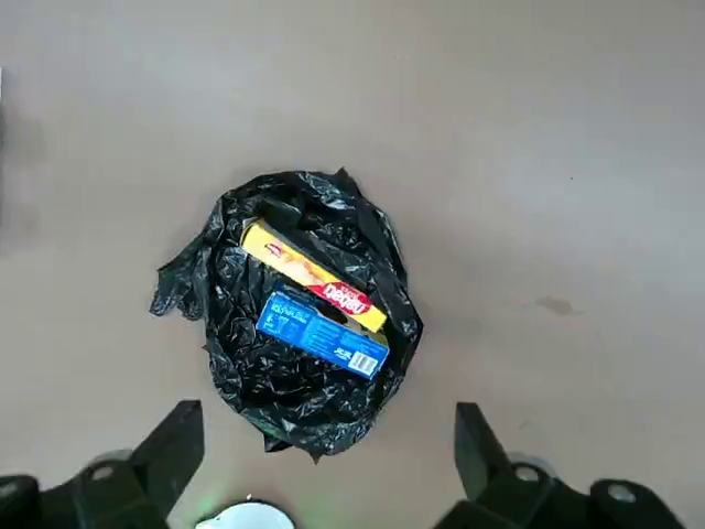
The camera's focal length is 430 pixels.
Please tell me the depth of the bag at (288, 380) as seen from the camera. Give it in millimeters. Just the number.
637
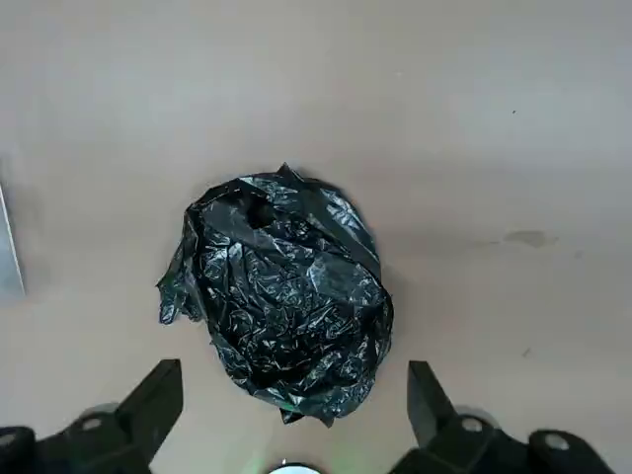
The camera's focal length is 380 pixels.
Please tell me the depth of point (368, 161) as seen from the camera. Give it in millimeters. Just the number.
559
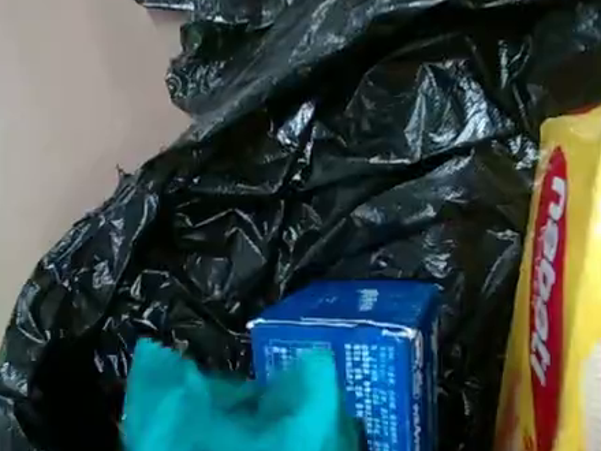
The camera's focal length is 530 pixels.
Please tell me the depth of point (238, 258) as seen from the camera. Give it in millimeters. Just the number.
235
